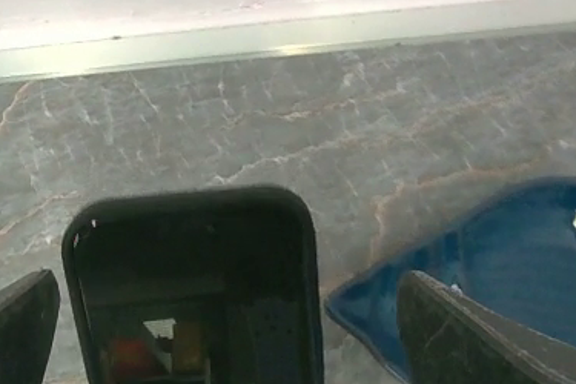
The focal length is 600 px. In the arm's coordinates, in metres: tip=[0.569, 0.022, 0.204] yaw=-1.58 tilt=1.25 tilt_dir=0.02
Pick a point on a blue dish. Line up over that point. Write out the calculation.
Blue dish: pixel (566, 257)
Where the gripper would land: (234, 314)
Error right in the image ≈ 0.160 m
Error up in the image ≈ 0.051 m
Image right, in the arm's axes = (cos(yaw), sin(yaw)) = (cos(-1.58), sin(-1.58)) = (-0.009, -1.000)
Image up, in the arm's axes = (-sin(yaw), cos(yaw)) = (1.000, -0.009)
Move = error right × image right + error up × image up = 0.160 × (-0.009, -1.000) + 0.051 × (1.000, -0.009) = (0.050, -0.160) m
Goal = tip + move = (0.569, 0.022) + (0.050, -0.160) = (0.619, -0.138) m
Length of the move = √(0.050² + (-0.160)²) = 0.168 m
Lined up before moving (within 0.02 m)? 0.168 ≥ 0.02, so no
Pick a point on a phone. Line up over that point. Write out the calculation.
Phone: pixel (194, 286)
Where the gripper would land: (234, 314)
Error right in the image ≈ -0.011 m
Error up in the image ≈ 0.008 m
Image right, in the arm's axes = (cos(yaw), sin(yaw)) = (cos(-1.58), sin(-1.58)) = (-0.009, -1.000)
Image up, in the arm's axes = (-sin(yaw), cos(yaw)) = (1.000, -0.009)
Move = error right × image right + error up × image up = -0.011 × (-0.009, -1.000) + 0.008 × (1.000, -0.009) = (0.008, 0.011) m
Goal = tip + move = (0.569, 0.022) + (0.008, 0.011) = (0.577, 0.033) m
Length of the move = √(0.008² + 0.011²) = 0.014 m
Lined up before moving (within 0.02 m)? 0.014 < 0.02, so yes
